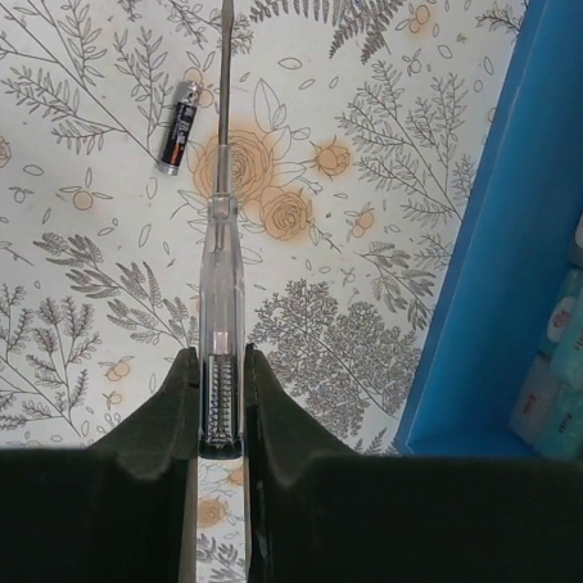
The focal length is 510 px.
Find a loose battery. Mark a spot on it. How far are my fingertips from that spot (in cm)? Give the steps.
Where the fingertips would meet: pixel (225, 359), depth ≈ 14.9 cm
Loose battery: pixel (177, 127), depth ≈ 23.1 cm
Forward = object depth - fingertip depth = 23.1 - 14.9 = 8.2 cm
Right of the fingertips ≈ -2.3 cm
Down from the fingertips ≈ -9.6 cm
Straight-line distance = √(forward² + right² + down²) = √(8.2² + (-2.3)² + (-9.6)²) = 12.8 cm
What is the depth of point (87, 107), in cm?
22.4
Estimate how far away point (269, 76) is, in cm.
24.3
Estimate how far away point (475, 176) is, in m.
0.308
